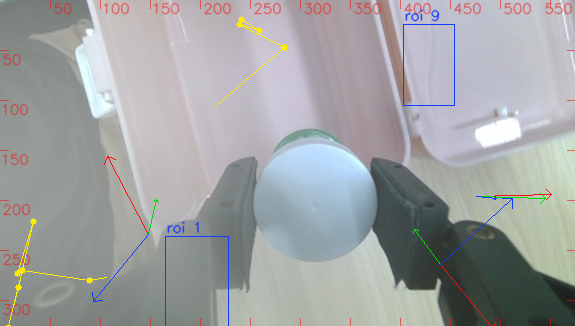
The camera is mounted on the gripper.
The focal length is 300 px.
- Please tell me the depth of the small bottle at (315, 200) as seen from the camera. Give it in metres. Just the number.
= 0.089
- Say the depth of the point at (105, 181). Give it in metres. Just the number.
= 0.351
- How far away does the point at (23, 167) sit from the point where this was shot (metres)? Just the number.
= 0.308
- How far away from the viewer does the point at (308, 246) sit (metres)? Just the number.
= 0.092
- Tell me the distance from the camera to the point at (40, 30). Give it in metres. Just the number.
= 0.410
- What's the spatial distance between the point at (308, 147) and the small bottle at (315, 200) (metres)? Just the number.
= 0.016
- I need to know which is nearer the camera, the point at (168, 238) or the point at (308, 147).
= point at (168, 238)
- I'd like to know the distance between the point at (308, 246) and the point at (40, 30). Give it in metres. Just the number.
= 0.519
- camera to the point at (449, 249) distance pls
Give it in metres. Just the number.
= 0.068
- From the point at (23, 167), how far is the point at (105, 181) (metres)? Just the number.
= 0.075
